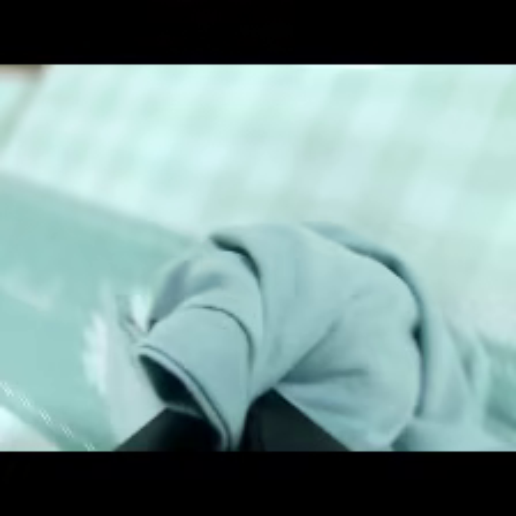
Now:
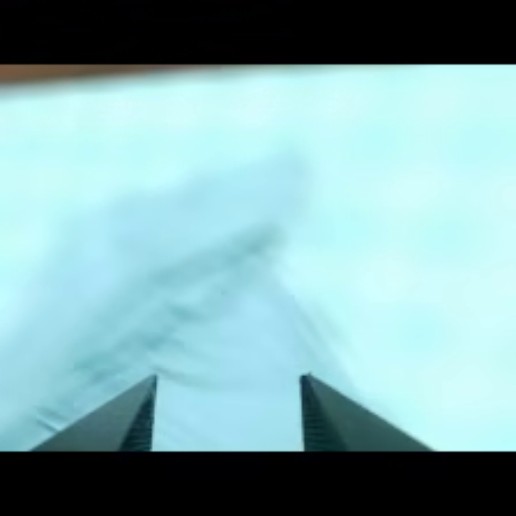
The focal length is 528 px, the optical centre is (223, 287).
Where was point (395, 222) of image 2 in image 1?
out of view
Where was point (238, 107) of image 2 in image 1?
out of view
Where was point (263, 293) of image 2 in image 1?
out of view
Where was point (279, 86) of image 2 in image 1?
out of view
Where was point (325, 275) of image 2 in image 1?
out of view
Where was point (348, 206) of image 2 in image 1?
out of view
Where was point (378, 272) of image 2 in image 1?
out of view
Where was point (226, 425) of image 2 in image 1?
out of view
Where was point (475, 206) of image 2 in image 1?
out of view
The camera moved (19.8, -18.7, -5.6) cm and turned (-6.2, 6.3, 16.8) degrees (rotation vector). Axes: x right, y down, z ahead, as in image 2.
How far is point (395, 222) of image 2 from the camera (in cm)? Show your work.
Same point in image 1: out of view, so can't triangulate
Depth by eye: about 39.9 cm
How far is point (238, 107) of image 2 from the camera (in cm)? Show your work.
Same point in image 1: out of view, so can't triangulate
Depth by eye: about 46.4 cm
